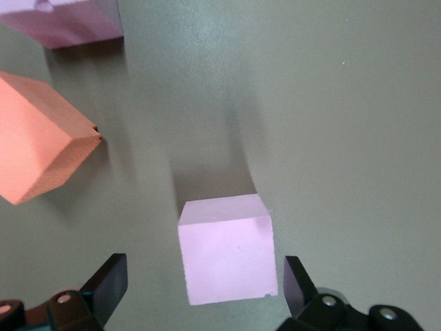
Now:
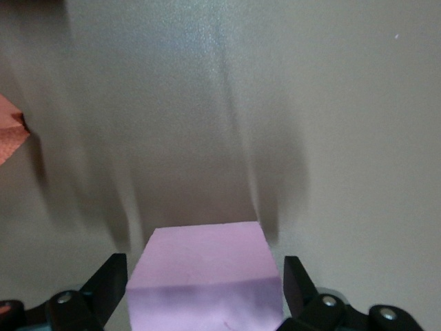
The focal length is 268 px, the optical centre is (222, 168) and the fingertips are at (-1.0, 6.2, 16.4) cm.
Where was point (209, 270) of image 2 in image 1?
[227, 216]
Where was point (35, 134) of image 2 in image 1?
[104, 139]
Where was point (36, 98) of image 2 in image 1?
[105, 116]
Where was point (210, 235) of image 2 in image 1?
[225, 202]
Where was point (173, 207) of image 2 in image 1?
[199, 186]
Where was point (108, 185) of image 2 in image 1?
[153, 172]
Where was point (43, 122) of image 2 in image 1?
[110, 131]
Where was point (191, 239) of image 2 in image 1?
[212, 205]
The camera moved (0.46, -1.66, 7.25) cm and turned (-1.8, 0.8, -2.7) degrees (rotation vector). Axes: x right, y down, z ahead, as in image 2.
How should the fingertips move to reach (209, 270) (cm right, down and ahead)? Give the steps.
Match in image 1: (227, 216)
Lens distortion: small
With the camera's turn undone = (227, 216) rotated by (1.8, -0.8, 2.7) degrees = (221, 207)
Shift in y = 207 − 270 = -63 px
Pixels from centre = 207 − 168 = 39 px
Depth = (focal length × move down − pixels from centre × move ahead) ÷ shift = (268 × (-1.66) − 39 × 7.25) ÷ (-63) = (-444.88 − 282.75) ÷ (-63) = -727.63 ÷ (-63) = 11.5 cm
Right of the camera = (x − centre x) × depth ÷ focal length = (209 − 222) × 11.5 ÷ 268 = -0.6 cm
Down from the camera = (y − centre y) × depth ÷ focal length = (270 − 168) × 11.5 ÷ 268 = 4.4 cm
Offset = (right, down, depth) − fingertips = (-0.6, 4.4, 11.5) − (-1.0, 6.2, 16.4) = (0.4, -1.8, -4.9) cm
Between the fingers? no
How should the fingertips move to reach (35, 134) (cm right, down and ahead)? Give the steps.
Match in image 1: (104, 139)
Lens distortion: small
With the camera's turn undone = (104, 139) rotated by (1.8, -0.8, 2.7) degrees = (101, 125)
Shift in x = 101 − 35 = 66 px
Pixels from centre = 101 − 222 = -121 px
Depth = (focal length × move right − pixels from centre × move ahead) ÷ shift = (268 × 0.46 − (-121) × 7.25) ÷ 66 = (123.28 − (-877.25)) ÷ 66 = 1000.53 ÷ 66 = 15.2 cm
Right of the camera ≈ -10.8 cm
Down from the camera ≈ -2.0 cm
Offset = (right, down, depth) − fingertips = (-10.8, -2.0, 15.2) − (-1.0, 6.2, 16.4) = (-9.8, -8.2, -1.2) cm
Between the fingers? no
